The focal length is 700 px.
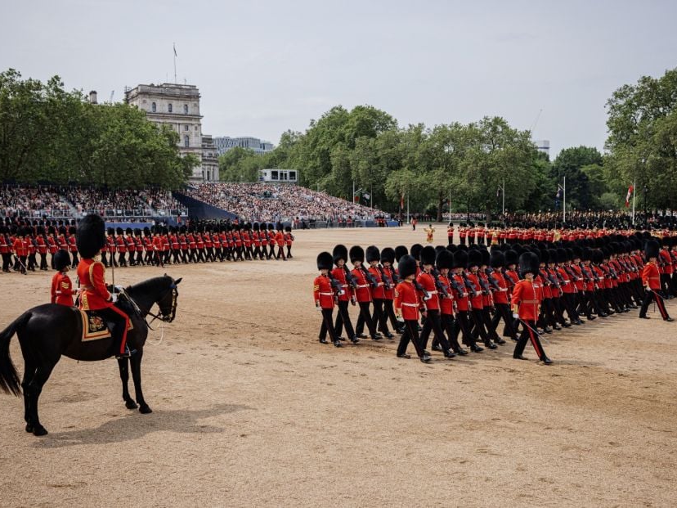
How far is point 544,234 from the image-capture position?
116 feet

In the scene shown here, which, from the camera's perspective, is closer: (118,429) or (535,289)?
(118,429)

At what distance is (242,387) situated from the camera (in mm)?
9582

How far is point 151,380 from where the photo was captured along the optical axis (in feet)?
32.7

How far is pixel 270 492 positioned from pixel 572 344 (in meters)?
8.34

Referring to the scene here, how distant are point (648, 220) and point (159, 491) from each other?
160ft

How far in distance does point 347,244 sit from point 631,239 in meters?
25.0

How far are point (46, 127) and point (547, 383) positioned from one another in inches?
1992

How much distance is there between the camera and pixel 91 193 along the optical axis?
57.7m

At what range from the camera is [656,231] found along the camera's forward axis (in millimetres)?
33815

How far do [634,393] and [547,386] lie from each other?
113cm

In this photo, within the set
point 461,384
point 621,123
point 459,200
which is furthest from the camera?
point 459,200

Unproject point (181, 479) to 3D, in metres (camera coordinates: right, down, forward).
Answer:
(-1.40, 2.02, 6.28)

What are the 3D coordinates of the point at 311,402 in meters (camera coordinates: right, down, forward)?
(-0.33, 1.87, 8.81)

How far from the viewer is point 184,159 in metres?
73.6

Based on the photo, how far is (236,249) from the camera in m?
31.7

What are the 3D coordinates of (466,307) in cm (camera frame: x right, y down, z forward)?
(222, 94, 1209)

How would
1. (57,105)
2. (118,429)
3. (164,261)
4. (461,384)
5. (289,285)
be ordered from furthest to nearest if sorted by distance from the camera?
(57,105), (164,261), (289,285), (461,384), (118,429)

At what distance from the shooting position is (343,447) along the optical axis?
23.3ft

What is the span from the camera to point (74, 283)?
22.2m

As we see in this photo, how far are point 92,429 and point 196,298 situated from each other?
11154mm

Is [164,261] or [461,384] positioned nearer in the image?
[461,384]

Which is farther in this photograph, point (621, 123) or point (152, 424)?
point (621, 123)
